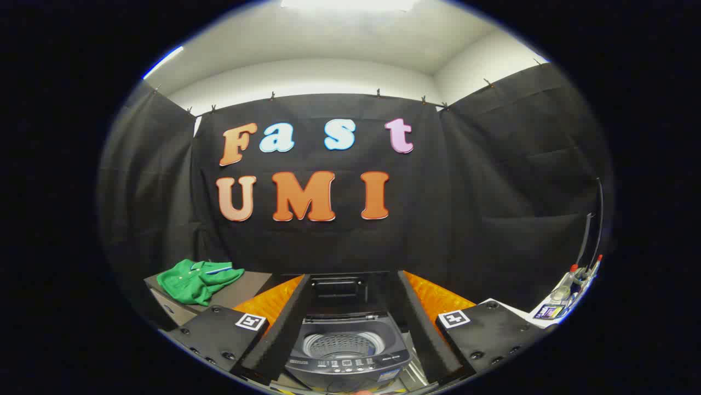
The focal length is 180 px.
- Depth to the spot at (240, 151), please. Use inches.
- Around 38.6 in.
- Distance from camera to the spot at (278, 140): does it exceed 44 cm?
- Yep
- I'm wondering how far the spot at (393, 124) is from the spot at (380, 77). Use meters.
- The distance is about 0.744 m.
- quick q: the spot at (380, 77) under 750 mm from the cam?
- Nope
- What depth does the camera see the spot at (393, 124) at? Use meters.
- Roughly 1.135 m.
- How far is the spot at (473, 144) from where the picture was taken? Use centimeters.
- It's about 99.1 cm away.
